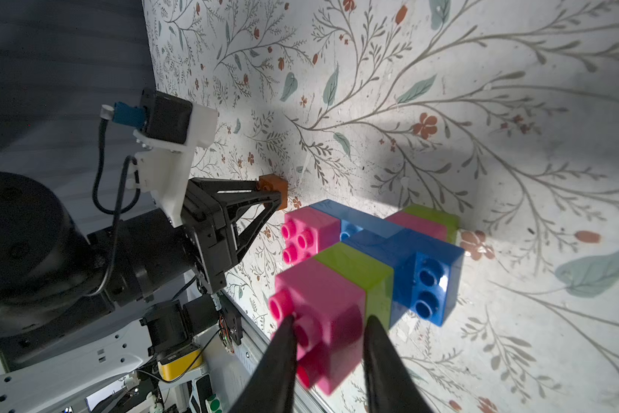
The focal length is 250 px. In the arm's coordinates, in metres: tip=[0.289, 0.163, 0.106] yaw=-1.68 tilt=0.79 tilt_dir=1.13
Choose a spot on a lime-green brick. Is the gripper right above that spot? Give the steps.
Lime-green brick: pixel (365, 272)
Going straight down, the gripper lands at: (336, 329)
Gap right in the picture ≈ 0.000 m
Gap up in the picture ≈ 0.016 m
Picture right, in the arm's axes = (cos(yaw), sin(yaw)) = (cos(-1.68), sin(-1.68)) = (-0.109, -0.994)
Picture up, in the arm's axes = (-sin(yaw), cos(yaw)) = (0.994, -0.109)
Move = gap right × picture right + gap up × picture up = 0.000 × (-0.109, -0.994) + 0.016 × (0.994, -0.109) = (0.016, -0.002) m
Goal = tip + move = (0.289, 0.163) + (0.016, -0.002) = (0.305, 0.161) m
Length of the move = √(0.016² + (-0.002)²) = 0.016 m
Lined up (within 0.02 m)? 0.016 < 0.02, so yes
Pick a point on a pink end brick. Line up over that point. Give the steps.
Pink end brick: pixel (316, 295)
Going straight down, the gripper lands at: (336, 329)
Gap right in the picture ≈ -0.004 m
Gap up in the picture ≈ 0.016 m
Picture right, in the arm's axes = (cos(yaw), sin(yaw)) = (cos(-1.68), sin(-1.68)) = (-0.109, -0.994)
Picture up, in the arm's axes = (-sin(yaw), cos(yaw)) = (0.994, -0.109)
Move = gap right × picture right + gap up × picture up = -0.004 × (-0.109, -0.994) + 0.016 × (0.994, -0.109) = (0.016, 0.002) m
Goal = tip + move = (0.289, 0.163) + (0.016, 0.002) = (0.305, 0.165) m
Length of the move = √(0.016² + 0.002²) = 0.016 m
Lined up to begin with (within 0.02 m)? 0.016 < 0.02, so yes
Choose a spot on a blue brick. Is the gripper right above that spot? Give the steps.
Blue brick: pixel (425, 261)
Going straight down, the gripper lands at: (336, 329)
Gap right in the picture ≈ 0.013 m
Gap up in the picture ≈ 0.013 m
Picture right, in the arm's axes = (cos(yaw), sin(yaw)) = (cos(-1.68), sin(-1.68)) = (-0.109, -0.994)
Picture up, in the arm's axes = (-sin(yaw), cos(yaw)) = (0.994, -0.109)
Move = gap right × picture right + gap up × picture up = 0.013 × (-0.109, -0.994) + 0.013 × (0.994, -0.109) = (0.012, -0.014) m
Goal = tip + move = (0.289, 0.163) + (0.012, -0.014) = (0.301, 0.149) m
Length of the move = √(0.012² + (-0.014)²) = 0.018 m
Lined up (within 0.02 m)? 0.018 < 0.02, so yes
